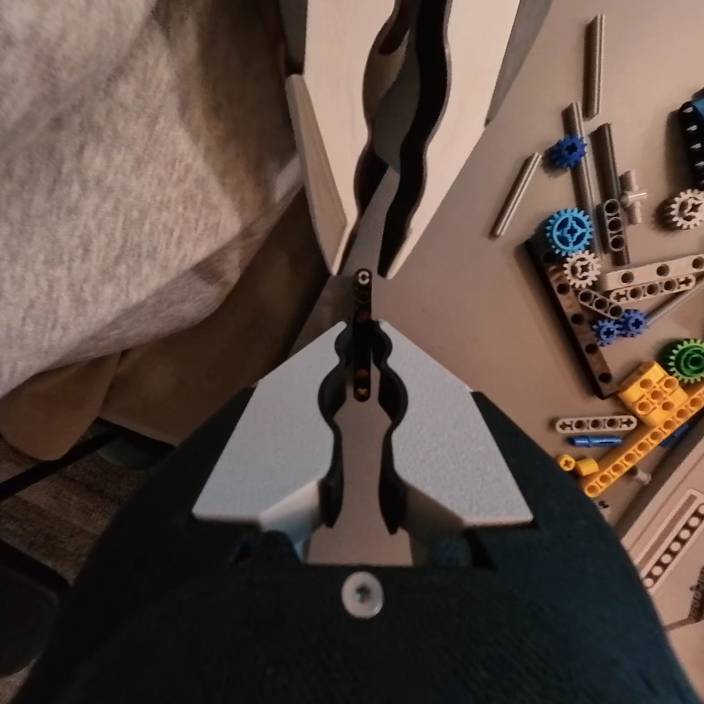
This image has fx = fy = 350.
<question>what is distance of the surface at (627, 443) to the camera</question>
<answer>6.8 in.</answer>
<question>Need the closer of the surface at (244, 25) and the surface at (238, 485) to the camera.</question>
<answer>The surface at (238, 485).</answer>
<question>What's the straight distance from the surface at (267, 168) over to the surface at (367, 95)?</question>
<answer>2.3 in.</answer>
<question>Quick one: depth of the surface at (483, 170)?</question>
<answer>6.4 in.</answer>
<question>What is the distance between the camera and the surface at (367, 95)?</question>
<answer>6.3 in.</answer>
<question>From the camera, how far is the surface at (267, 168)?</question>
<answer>5.9 in.</answer>
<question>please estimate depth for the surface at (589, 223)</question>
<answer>6.2 in.</answer>
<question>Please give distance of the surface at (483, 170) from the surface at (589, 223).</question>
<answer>2.2 in.</answer>
